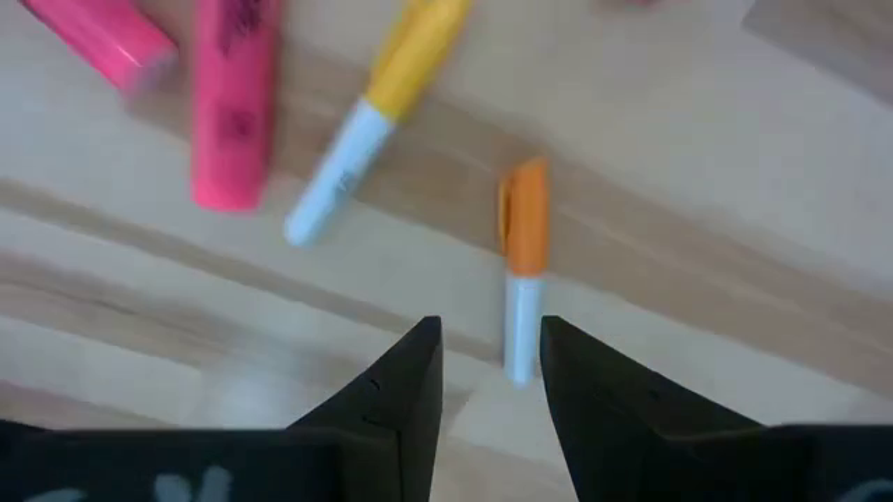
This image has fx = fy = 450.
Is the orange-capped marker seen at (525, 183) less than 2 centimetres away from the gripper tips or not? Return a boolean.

false

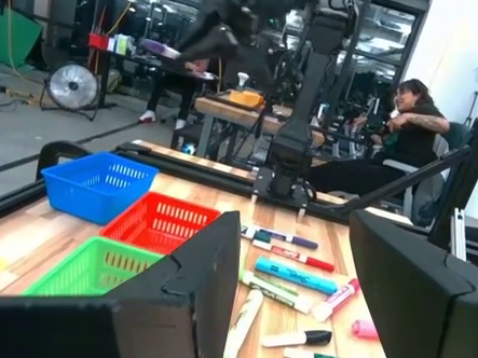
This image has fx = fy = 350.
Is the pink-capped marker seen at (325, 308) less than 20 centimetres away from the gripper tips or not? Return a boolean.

false

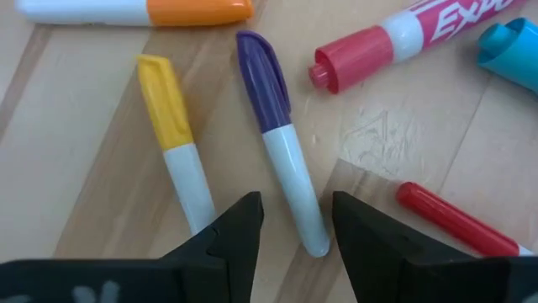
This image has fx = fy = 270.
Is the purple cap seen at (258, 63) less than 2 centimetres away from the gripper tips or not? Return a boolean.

false

